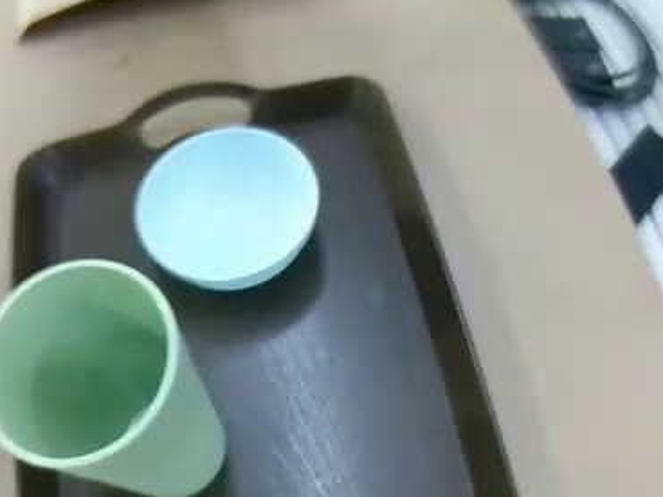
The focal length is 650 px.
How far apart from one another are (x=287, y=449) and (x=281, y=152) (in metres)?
0.19

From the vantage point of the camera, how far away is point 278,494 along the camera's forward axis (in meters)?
0.36

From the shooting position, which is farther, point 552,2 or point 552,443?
point 552,2

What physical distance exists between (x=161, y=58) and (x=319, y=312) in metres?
0.28

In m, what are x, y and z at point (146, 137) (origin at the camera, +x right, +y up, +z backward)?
(-0.143, 0.089, -0.497)

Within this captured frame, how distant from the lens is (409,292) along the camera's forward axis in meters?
0.43

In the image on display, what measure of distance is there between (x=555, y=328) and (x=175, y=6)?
1.442 ft

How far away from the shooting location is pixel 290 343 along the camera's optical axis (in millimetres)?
410

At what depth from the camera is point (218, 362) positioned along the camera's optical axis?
404mm

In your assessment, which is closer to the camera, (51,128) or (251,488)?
(251,488)

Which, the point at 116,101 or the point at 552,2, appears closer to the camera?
the point at 116,101

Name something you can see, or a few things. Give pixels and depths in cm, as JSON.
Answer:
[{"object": "tray", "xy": [368, 420], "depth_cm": 38.4}]

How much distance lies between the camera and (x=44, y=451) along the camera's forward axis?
0.26 m

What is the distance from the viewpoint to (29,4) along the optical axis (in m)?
0.58

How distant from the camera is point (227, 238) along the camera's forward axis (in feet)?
1.29

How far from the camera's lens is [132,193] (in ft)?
1.55

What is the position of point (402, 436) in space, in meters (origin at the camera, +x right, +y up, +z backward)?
(0.044, -0.111, -0.379)

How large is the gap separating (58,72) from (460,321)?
0.41 m
